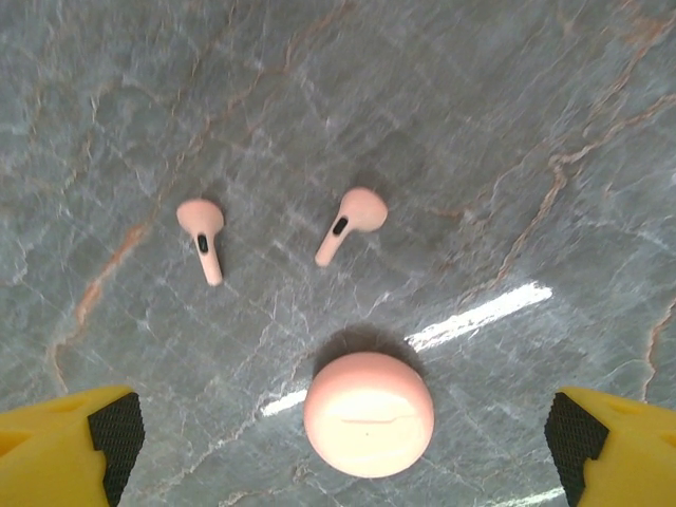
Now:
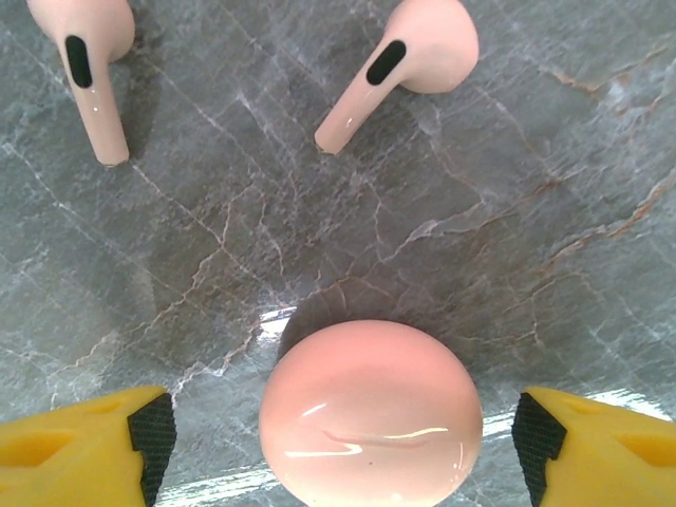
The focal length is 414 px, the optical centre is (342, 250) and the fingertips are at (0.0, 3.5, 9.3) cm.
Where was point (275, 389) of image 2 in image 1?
[311, 399]
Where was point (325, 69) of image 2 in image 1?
[316, 224]
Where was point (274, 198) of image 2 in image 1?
[298, 291]
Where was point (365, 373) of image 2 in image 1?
[358, 381]
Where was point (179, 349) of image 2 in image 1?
[254, 383]
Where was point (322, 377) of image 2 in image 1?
[336, 388]
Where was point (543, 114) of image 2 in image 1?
[432, 230]
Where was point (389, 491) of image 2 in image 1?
[379, 449]
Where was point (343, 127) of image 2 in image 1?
[327, 253]
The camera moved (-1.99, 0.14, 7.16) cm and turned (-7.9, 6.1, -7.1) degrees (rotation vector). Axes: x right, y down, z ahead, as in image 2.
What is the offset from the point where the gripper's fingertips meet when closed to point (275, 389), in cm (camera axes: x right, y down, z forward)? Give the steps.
In image 1: (311, 399)
Lens distortion: small
With the camera's turn undone = (311, 399) rotated by (7.9, -6.1, 7.1) degrees = (254, 332)
Parallax in y = 332 - 389 = -57 px
Pixels from centre = 332 - 250 = 82 px
Depth = (focal length * move down - pixels from centre * move ahead) / parallax = (414 * 0.14 - 82 * 7.16) / (-57) = (57.96 - 587.12) / (-57) = -529.16 / (-57) = 9.3 cm
Right of the camera = (x - centre x) * depth / focal length = (275 - 342) * 9.3 / 414 = -1.5 cm
Down from the camera = (y - centre y) * depth / focal length = (389 - 250) * 9.3 / 414 = 3.1 cm
From the fingertips = (right, down, depth) - fingertips = (-1.5, 3.1, 9.3) - (0.0, 3.5, 9.3) = (-1.5, -0.4, 0.0) cm
Would the fingertips close on that exact spot? yes
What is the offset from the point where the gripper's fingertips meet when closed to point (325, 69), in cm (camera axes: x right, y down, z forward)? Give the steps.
In image 1: (316, 224)
Lens distortion: small
With the camera's turn undone = (316, 224) rotated by (7.9, -6.1, 7.1) degrees = (278, 159)
Parallax in y = 159 - 69 = 90 px
Pixels from centre = 159 - 250 = -91 px
Depth = (focal length * move down - pixels from centre * move ahead) / parallax = (414 * 0.14 - (-91) * 7.16) / 90 = (57.96 - (-651.56)) / 90 = 709.52 / 90 = 7.9 cm
Right of the camera = (x - centre x) * depth / focal length = (325 - 342) * 7.9 / 414 = -0.3 cm
Down from the camera = (y - centre y) * depth / focal length = (69 - 250) * 7.9 / 414 = -3.5 cm
From the fingertips = (right, down, depth) - fingertips = (-0.3, -3.5, 7.9) - (0.0, 3.5, 9.3) = (-0.3, -7.0, -1.4) cm
Would the fingertips close on that exact spot? no
